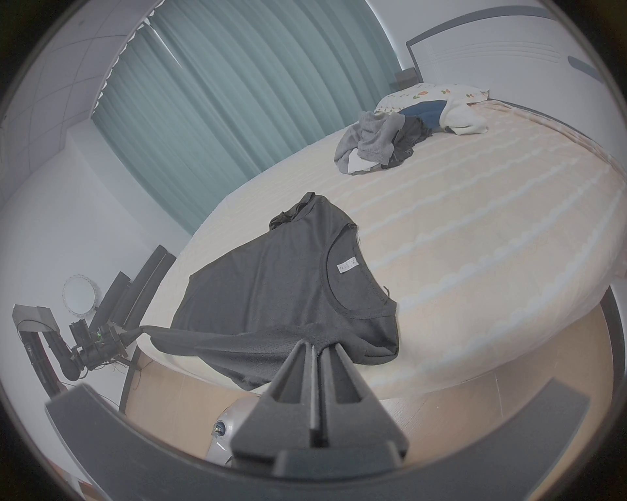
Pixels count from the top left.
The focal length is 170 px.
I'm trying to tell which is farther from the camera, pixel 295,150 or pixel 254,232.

Pixel 295,150.

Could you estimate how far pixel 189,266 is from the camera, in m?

0.690 m.

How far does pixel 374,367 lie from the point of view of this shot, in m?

0.157 m.

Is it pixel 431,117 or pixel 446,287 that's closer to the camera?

Pixel 446,287.

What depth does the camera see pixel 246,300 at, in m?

0.323 m.

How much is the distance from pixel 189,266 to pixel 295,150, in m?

1.365 m.

